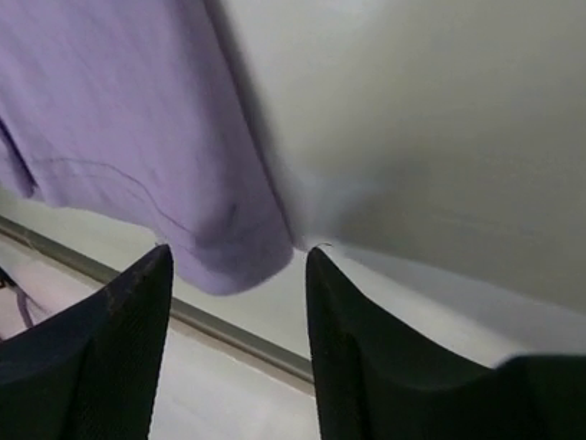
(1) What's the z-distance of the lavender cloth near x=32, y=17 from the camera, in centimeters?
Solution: 15.2 cm
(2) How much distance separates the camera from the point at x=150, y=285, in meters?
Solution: 0.119 m
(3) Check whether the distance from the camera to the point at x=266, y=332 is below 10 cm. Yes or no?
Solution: no
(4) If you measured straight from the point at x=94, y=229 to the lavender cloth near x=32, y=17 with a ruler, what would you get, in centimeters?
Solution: 12.8 cm
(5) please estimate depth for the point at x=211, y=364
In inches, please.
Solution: 10.9 in
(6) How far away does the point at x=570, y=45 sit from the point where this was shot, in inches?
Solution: 3.3 in
